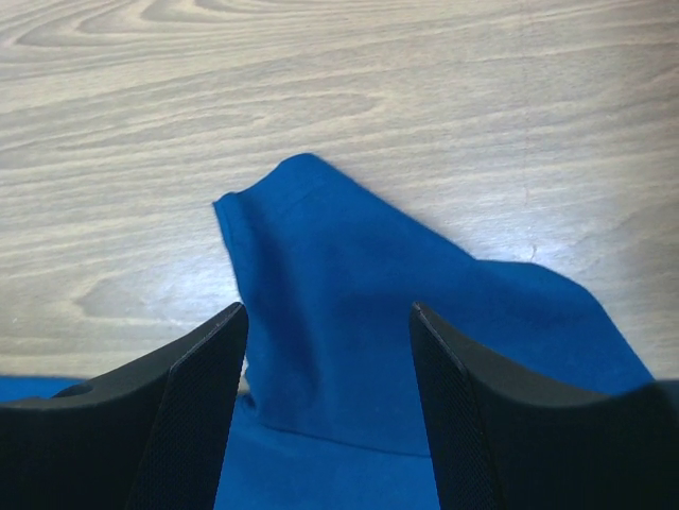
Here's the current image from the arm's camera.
Estimate the distance that separates the spot at pixel column 125, row 466 and the sleeve @ column 318, row 244. Use millimeters.
That's roughly 158 mm.
Report the depth value at the spot at pixel column 515, row 473. Use millimeters.
The spot at pixel column 515, row 473 sits about 61 mm away.
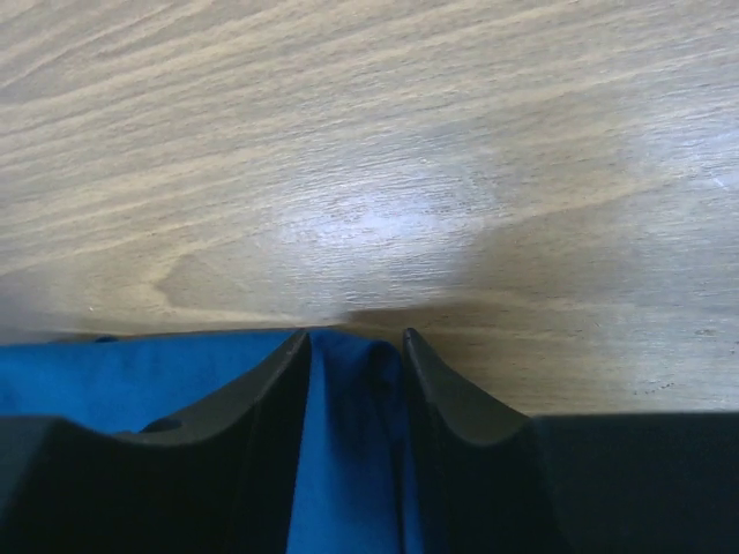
Estimate the distance that separates the cloth @ column 116, row 376 and the spot at pixel column 465, row 404. Use millimeters.
That's roughly 164 mm.
Report the depth value at the cloth @ column 116, row 376. Use millimeters.
The cloth @ column 116, row 376 sits about 189 mm away.
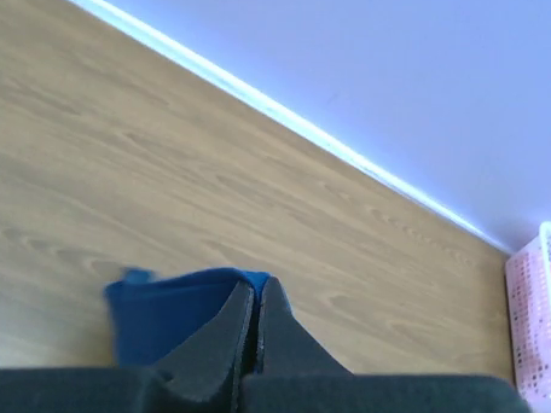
Estimate the distance that separates the spot at pixel column 451, row 141 and the spot at pixel column 528, row 281. Use millimeters.
That's roughly 284 mm.
Report the depth value at the spot at pixel column 30, row 336. Use millimeters.
The spot at pixel column 30, row 336 sits about 426 mm away.
